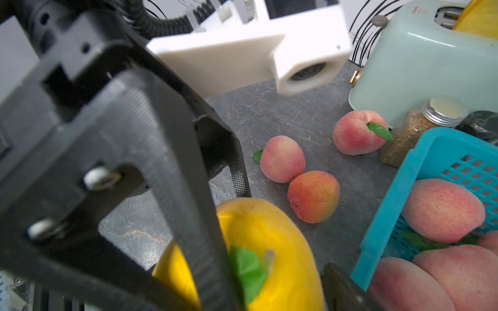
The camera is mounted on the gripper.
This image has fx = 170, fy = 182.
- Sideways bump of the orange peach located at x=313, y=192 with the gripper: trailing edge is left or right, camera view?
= left
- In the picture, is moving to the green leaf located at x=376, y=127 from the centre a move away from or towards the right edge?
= towards
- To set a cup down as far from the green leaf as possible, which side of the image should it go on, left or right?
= left
